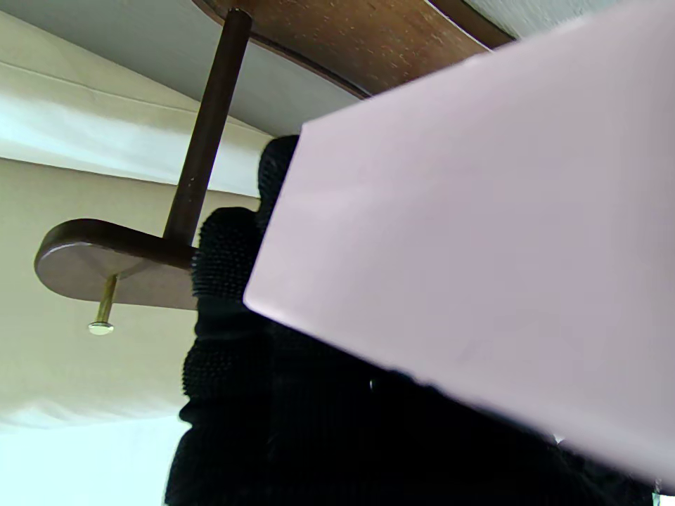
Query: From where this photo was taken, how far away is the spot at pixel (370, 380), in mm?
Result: approximately 70 millimetres
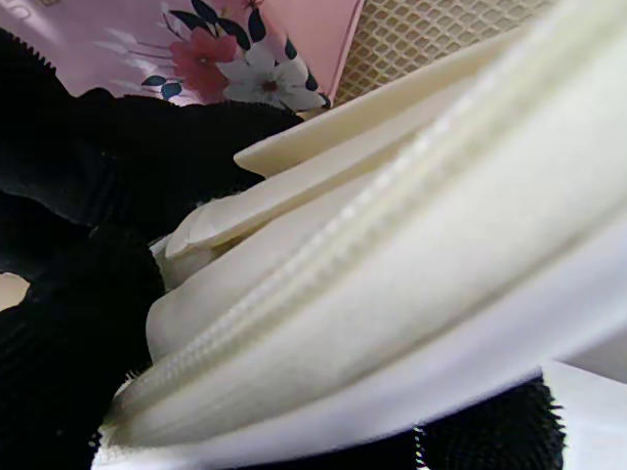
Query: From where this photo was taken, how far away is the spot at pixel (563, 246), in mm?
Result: approximately 59 millimetres
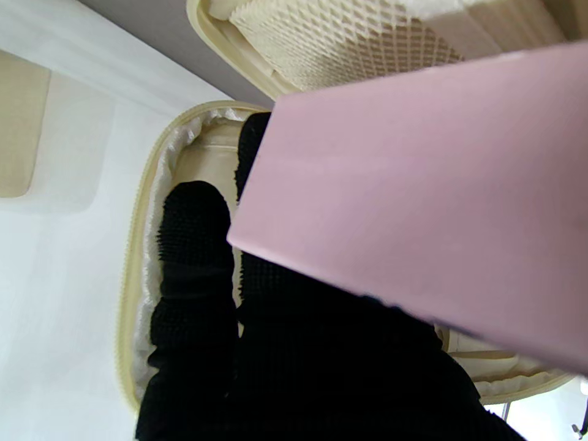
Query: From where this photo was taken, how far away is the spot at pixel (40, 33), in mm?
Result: approximately 299 millimetres
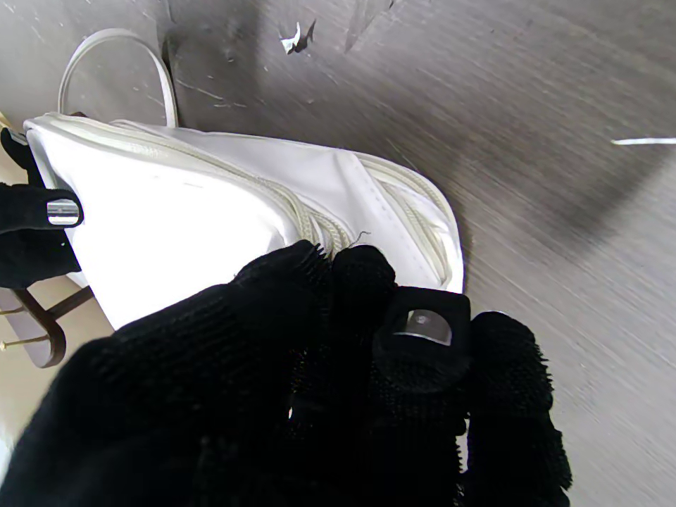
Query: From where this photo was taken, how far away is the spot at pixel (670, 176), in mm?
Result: approximately 118 millimetres
